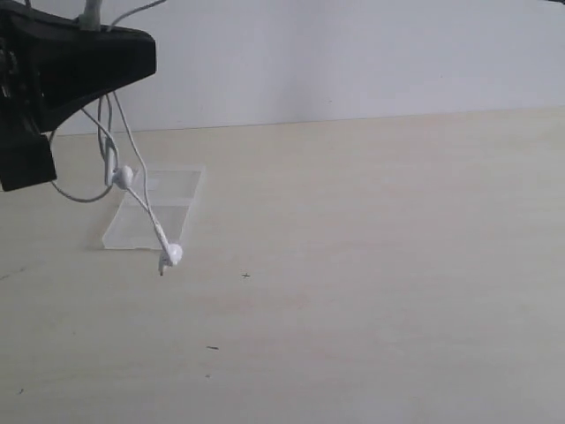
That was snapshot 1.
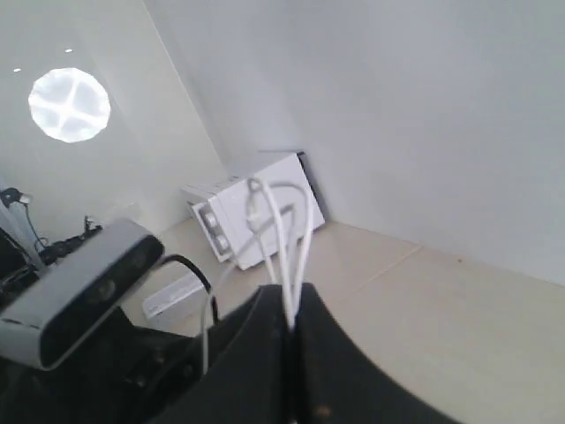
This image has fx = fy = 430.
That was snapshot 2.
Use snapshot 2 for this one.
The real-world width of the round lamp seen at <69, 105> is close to 0.3 m.
